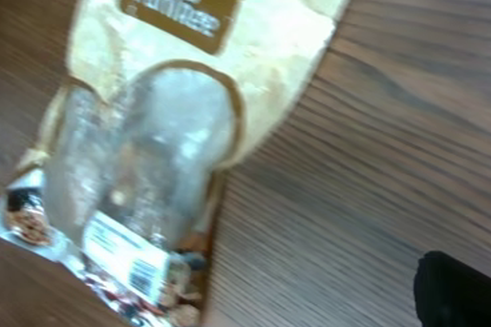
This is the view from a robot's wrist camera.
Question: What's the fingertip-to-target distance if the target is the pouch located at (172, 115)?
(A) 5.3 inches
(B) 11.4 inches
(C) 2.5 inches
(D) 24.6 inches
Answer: A

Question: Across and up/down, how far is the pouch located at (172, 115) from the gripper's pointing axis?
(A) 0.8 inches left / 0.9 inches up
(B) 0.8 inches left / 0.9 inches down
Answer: B

